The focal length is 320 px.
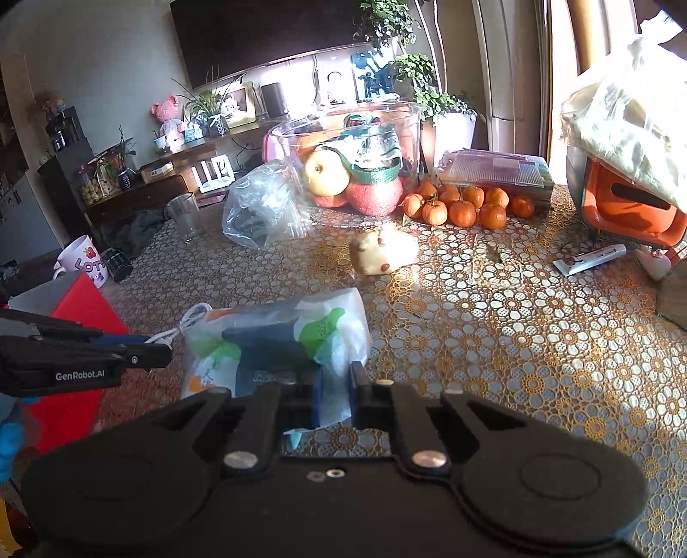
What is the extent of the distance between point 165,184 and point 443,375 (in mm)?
2093

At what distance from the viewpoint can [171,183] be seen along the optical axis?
1771 mm

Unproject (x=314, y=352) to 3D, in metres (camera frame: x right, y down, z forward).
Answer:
(-0.010, 0.026, 0.142)

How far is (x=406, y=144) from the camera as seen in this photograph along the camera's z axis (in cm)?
40.5

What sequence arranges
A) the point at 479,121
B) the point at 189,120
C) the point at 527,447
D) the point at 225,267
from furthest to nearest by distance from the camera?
the point at 189,120, the point at 479,121, the point at 225,267, the point at 527,447

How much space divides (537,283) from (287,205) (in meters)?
0.344

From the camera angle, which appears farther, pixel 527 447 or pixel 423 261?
pixel 423 261

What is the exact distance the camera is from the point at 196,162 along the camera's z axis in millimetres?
1803

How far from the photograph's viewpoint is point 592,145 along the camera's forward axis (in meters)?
0.240

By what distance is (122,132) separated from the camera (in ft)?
5.830

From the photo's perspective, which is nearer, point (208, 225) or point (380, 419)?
point (380, 419)

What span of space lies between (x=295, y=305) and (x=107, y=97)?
2735mm

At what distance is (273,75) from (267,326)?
1.943m

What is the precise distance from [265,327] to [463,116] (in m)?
1.561

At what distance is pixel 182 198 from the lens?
505 millimetres

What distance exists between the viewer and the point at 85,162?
1884 mm

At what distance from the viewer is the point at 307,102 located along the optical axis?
1667 millimetres

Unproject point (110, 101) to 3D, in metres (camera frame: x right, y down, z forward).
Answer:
(-1.730, -1.473, 1.652)

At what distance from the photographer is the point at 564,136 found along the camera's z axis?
294 millimetres

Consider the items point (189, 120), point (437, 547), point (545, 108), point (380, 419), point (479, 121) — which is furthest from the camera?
point (189, 120)

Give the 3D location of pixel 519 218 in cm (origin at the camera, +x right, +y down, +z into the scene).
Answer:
(26.1, -10.7, 39.6)

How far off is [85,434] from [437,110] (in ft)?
5.372
